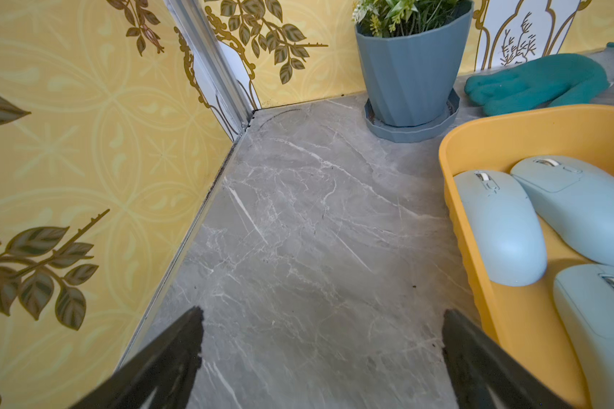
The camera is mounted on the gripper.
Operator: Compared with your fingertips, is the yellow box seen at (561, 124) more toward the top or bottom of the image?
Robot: The yellow box seen at (561, 124) is closer to the top edge than the fingertips.
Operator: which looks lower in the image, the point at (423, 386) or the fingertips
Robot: In the image, the point at (423, 386) appears lower than the fingertips.
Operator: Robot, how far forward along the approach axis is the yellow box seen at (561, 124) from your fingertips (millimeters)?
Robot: 159 millimeters more.
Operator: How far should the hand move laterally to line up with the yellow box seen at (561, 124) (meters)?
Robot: For the yellow box seen at (561, 124): 0.222 meters right.
